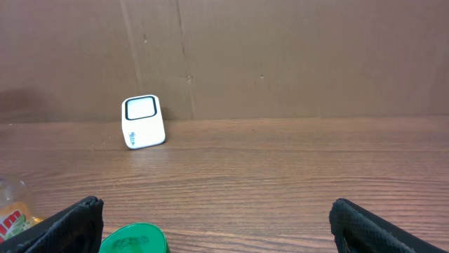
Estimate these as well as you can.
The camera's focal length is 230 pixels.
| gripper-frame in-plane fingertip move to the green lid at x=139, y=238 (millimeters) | 77 to the left, 109 down |
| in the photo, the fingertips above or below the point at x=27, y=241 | above |
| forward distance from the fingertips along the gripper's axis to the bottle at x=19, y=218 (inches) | 4 |
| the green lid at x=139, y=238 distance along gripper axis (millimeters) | 73 |
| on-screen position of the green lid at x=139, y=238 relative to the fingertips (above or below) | below |
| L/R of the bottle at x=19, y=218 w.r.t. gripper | left |
